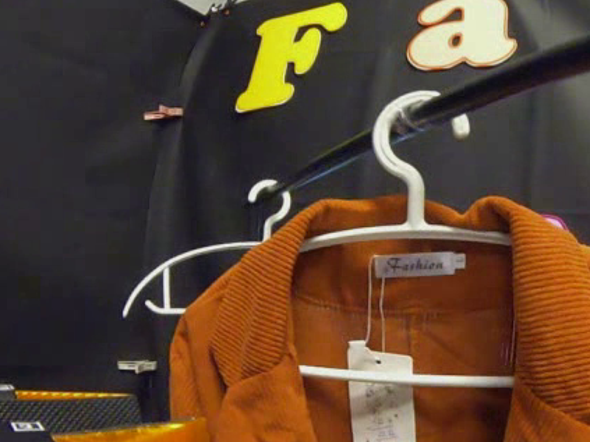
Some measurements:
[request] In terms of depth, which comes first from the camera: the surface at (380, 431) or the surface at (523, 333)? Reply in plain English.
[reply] The surface at (523, 333), I think.
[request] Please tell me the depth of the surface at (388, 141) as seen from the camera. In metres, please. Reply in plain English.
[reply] Roughly 0.292 meters from the viewpoint.
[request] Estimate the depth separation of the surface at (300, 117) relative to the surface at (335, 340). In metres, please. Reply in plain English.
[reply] About 0.767 meters.
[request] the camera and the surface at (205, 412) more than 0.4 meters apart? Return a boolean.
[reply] False
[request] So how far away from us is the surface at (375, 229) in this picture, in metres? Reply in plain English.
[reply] About 0.281 meters.
